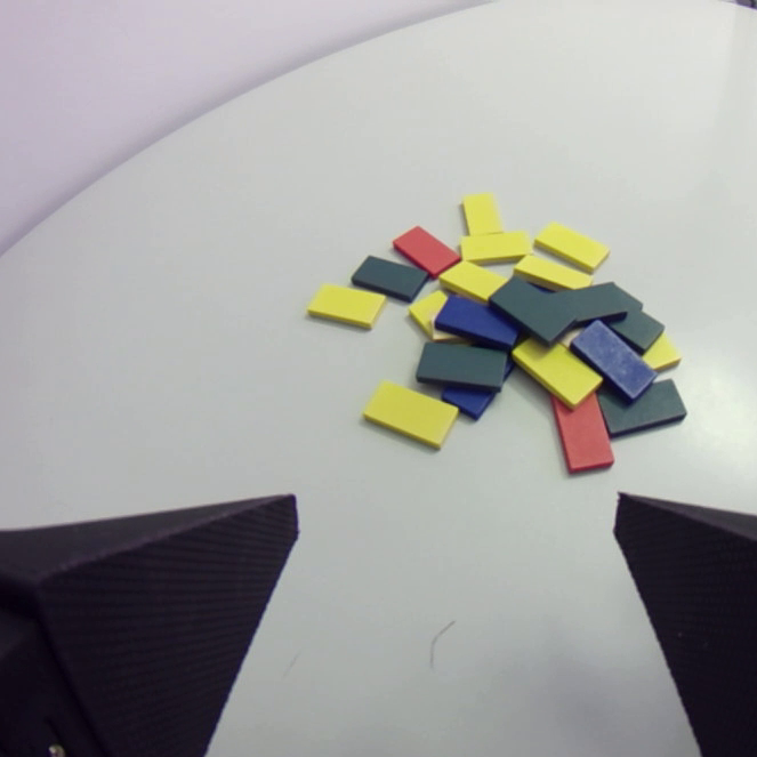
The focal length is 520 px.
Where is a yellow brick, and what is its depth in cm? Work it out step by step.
Position in the image: (401, 409)
Opposite edges: (373, 396), (449, 429)
Apparent size = sqrt((449 - 373)**2 + (429 - 396)**2) = 83 px
Physical size ~ 4.1 cm
Distance = focal length * physical size / apparent size = 520 * 4.1 / 83 = 25.7 cm
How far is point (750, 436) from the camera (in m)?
0.23
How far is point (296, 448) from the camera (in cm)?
24.6
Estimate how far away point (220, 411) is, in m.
0.26
